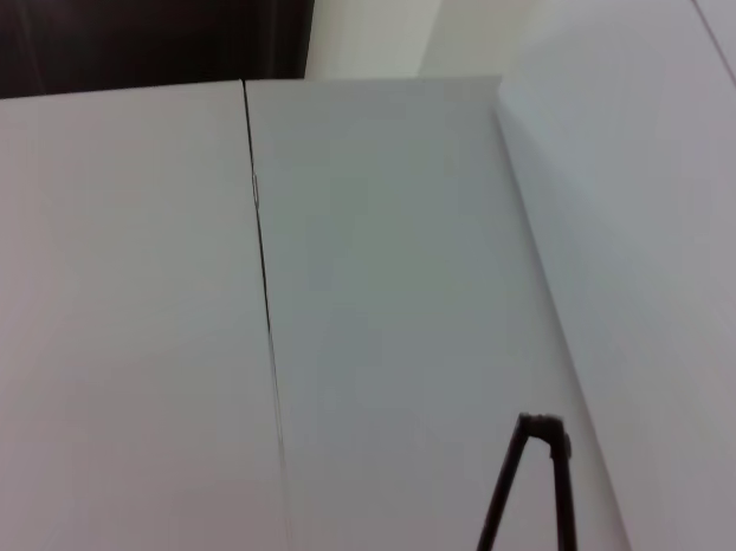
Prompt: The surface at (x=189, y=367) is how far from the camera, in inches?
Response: ~33.5 in.

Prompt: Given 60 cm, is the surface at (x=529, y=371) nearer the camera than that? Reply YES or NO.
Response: NO.

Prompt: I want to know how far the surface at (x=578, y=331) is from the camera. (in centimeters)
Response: ~89.2 cm.

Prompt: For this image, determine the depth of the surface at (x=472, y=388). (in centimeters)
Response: ~86.8 cm.

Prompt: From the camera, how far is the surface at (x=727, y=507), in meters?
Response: ~0.661 m.

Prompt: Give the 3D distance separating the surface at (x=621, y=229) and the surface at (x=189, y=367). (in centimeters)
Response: ~52.1 cm.

